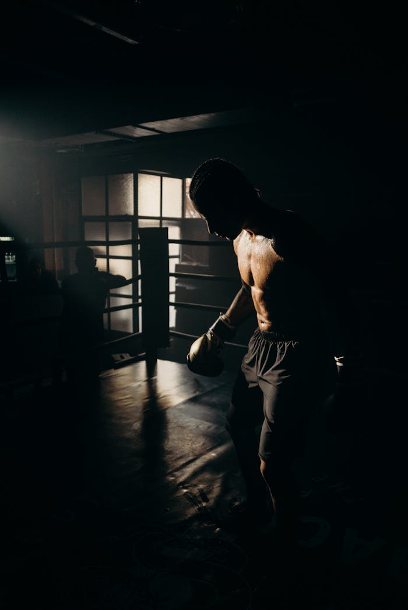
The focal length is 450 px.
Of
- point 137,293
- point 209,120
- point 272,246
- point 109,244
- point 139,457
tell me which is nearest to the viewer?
point 272,246

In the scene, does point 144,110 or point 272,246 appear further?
point 144,110

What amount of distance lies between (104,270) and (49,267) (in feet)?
3.65

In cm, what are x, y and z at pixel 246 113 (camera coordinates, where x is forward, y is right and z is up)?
(533, 50, 226)

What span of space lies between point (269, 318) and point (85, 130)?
8.63 ft

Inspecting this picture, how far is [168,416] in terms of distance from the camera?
10.9 feet

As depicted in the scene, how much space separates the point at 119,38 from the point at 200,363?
245 cm

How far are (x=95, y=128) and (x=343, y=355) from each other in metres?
2.82

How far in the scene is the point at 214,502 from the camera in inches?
86.9

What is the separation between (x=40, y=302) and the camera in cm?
581

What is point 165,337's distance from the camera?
4488 mm

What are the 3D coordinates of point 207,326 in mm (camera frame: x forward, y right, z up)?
(6668, 56, -319)

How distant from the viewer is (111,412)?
340cm

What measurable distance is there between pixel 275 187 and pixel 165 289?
3.87 m

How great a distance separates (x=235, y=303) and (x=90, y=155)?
6.98m

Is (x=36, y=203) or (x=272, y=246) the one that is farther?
(x=36, y=203)

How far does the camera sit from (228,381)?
417cm

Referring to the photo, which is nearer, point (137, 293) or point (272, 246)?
point (272, 246)

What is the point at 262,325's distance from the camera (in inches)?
71.6

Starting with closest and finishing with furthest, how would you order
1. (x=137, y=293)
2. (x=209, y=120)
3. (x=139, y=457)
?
(x=139, y=457) → (x=209, y=120) → (x=137, y=293)

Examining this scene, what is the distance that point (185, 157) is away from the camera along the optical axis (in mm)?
7715

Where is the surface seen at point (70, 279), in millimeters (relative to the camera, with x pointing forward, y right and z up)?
(3865, -1140, 220)

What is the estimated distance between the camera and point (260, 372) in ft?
5.89
